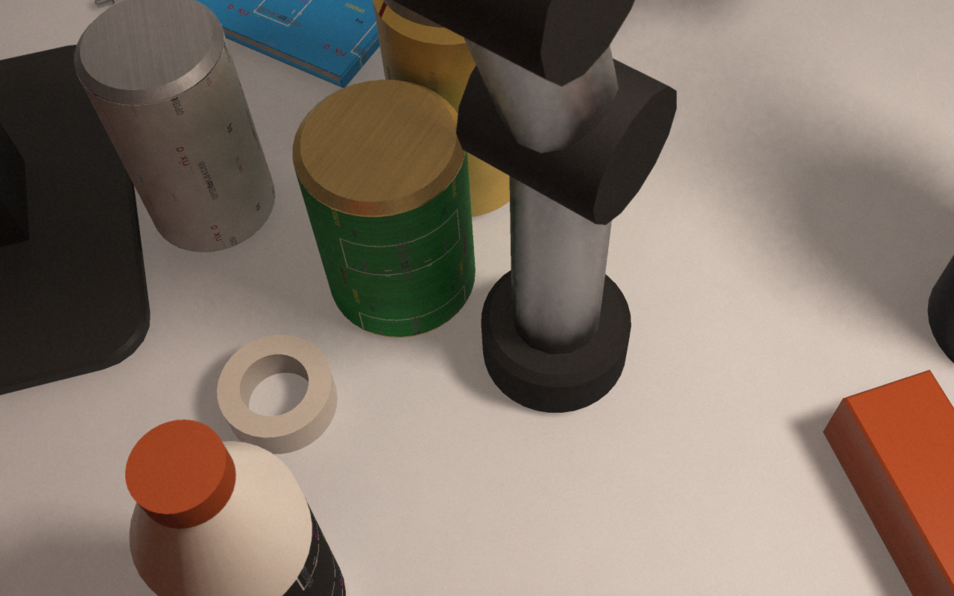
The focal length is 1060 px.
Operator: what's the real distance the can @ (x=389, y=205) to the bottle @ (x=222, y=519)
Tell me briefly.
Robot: The real-world distance between the can @ (x=389, y=205) and the bottle @ (x=222, y=519) is approximately 15.4 cm.
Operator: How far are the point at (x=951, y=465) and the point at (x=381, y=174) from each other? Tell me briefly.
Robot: The real-world distance between the point at (x=951, y=465) and the point at (x=381, y=174) is approximately 26.4 cm.
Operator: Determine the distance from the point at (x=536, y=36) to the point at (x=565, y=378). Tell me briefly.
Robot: The distance of the point at (x=536, y=36) from the point at (x=565, y=378) is about 24.3 cm.
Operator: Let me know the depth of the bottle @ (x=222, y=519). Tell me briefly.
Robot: The depth of the bottle @ (x=222, y=519) is 32.6 cm.
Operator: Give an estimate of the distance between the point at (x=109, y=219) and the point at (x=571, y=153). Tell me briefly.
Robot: The point at (x=571, y=153) lies at a distance from the point at (x=109, y=219) of about 30.7 cm.
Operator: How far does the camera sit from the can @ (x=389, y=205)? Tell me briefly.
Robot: The can @ (x=389, y=205) has a depth from the camera of 42.9 cm.
